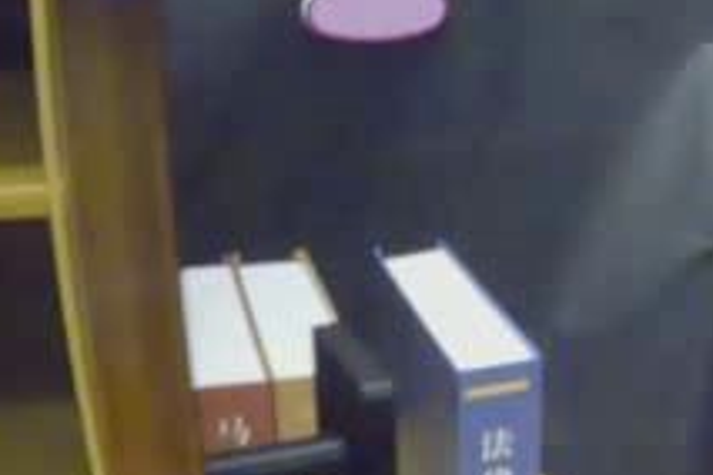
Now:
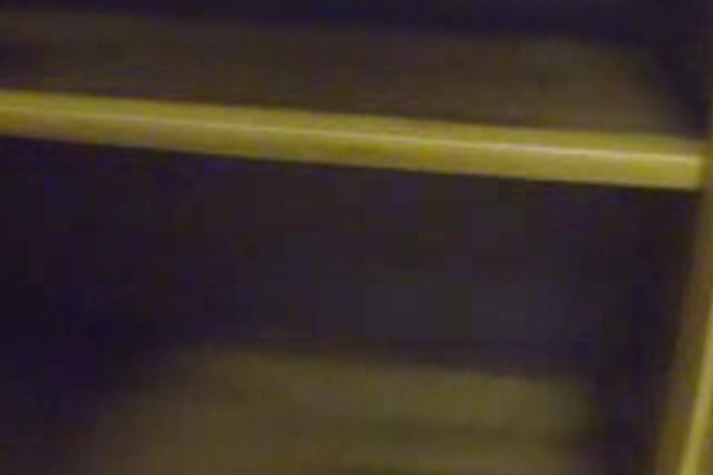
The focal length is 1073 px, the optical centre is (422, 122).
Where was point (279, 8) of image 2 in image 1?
out of view
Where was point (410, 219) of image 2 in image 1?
out of view
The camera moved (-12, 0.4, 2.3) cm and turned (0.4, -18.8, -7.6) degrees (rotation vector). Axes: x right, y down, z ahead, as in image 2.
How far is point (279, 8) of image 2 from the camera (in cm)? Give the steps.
In image 1: out of view, so can't triangulate
Estimated depth ~ 66.8 cm
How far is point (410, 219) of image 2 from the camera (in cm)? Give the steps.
In image 1: out of view, so can't triangulate
Estimated depth ~ 75.9 cm
